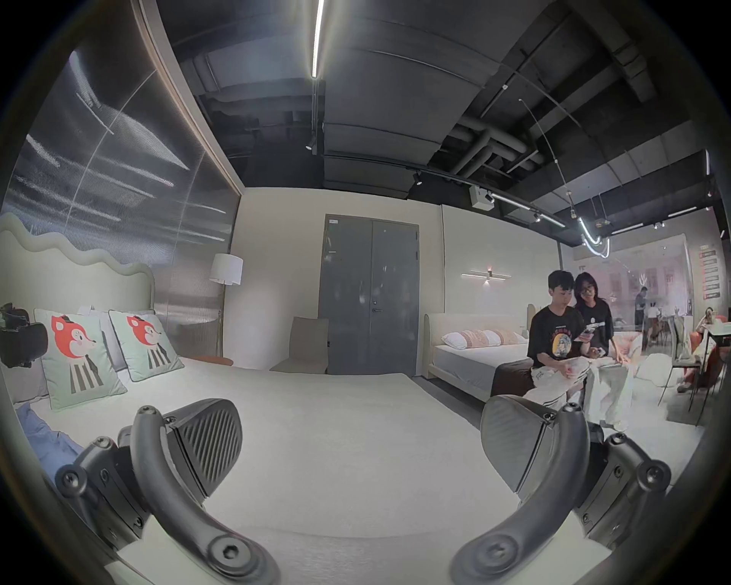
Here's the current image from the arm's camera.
<question>How far away from the viewer does the surface at (433, 307) sit (meters)?</question>
<answer>3.17</answer>
<question>Along the viewing direction, how far away is the surface at (345, 303) (meters)?</question>
<answer>2.95</answer>
<question>i need the depth for the surface at (380, 373)
Use meters.</question>
<answer>2.96</answer>
<question>what depth is the surface at (445, 221) at
Use meters.</question>
<answer>3.32</answer>
<question>At what distance from the camera does the surface at (423, 119) appear (meters)?</question>
<answer>1.63</answer>
<question>Does the surface at (458, 214) appear deeper in the image than the surface at (431, 353)?</question>
<answer>Yes.</answer>
<question>Tell me the distance between the surface at (433, 307) and the surface at (445, 221). Use meters.</question>
<answer>1.44</answer>
<question>Please give distance of the surface at (423, 119) from the surface at (345, 303). Use meters.</question>
<answer>2.42</answer>
